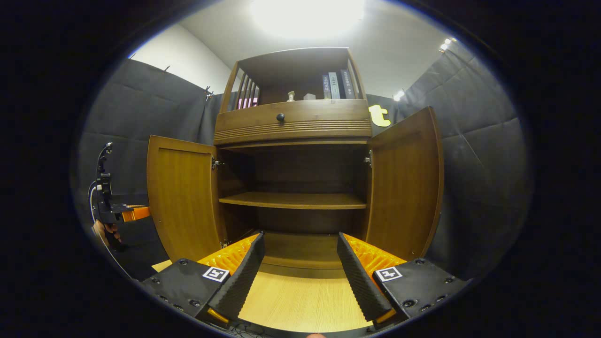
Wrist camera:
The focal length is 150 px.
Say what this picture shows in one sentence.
It shows a wide-angle view of a gripper in front of an open wooden cabinet with books in its top compartment.
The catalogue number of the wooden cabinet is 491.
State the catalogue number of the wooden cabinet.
Catalogue number 491
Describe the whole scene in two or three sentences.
A brown wooden cabinet stands with its two doors wide open, showing empty shelves inside, and some books and small items sit in the open compartment at its top. Two black and orange gripper fingers reach in from the bottom of the view. Dark fabric hangs on both sides, and a bright light shines from the ceiling.
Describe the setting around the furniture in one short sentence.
It is an indoor space with dark fabric hung around the sides and a bright ceiling light.
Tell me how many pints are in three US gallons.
There are 24 US pints in three US gallons.
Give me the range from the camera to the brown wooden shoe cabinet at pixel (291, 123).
The brown wooden shoe cabinet at pixel (291, 123) sits about 45.3 centimeters away.
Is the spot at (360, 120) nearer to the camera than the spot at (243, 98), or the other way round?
The spot at (360, 120), by the look of it.
